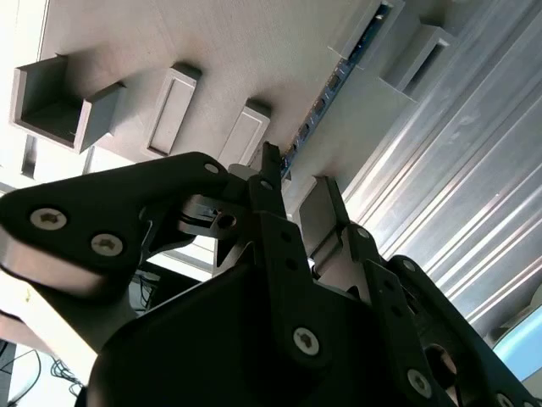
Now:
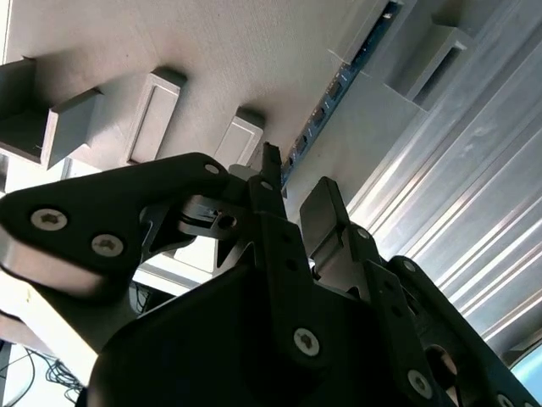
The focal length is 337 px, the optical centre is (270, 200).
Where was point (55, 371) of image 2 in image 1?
[60, 366]
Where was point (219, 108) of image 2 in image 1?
[230, 99]
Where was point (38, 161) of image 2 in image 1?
[72, 146]
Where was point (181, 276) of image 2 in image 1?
[195, 258]
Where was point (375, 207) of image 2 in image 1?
[371, 191]
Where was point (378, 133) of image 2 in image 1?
[374, 122]
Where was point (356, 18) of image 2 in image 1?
[353, 18]
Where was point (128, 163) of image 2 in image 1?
[148, 150]
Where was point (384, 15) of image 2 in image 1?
[376, 16]
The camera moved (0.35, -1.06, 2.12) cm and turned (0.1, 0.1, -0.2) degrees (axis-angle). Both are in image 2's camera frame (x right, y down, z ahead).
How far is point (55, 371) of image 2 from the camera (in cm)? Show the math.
Match in image 1: (60, 366)
Lens distortion: small
With the camera's turn undone = (60, 366) rotated by (-0.1, -0.1, 0.2) degrees = (58, 366)
Parallax in y = 366 - 371 = -5 px, too small to triangulate
Depth ≈ 154.1 cm
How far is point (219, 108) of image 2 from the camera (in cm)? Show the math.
Match in image 1: (230, 99)
Lens distortion: small
With the camera's turn undone = (230, 99) rotated by (-0.1, -0.1, 0.2) degrees = (230, 99)
Parallax in x = 230 - 219 = 11 px
Pixels from centre = 230 - 270 = -40 px
Depth = (focal length · move right - pixels from centre · move ahead) / parallax = (337 · 0.35 - (-40) · 2.12) / 11 = (117.95 - (-84.8)) / 11 = 202.75 / 11 = 18.4 cm
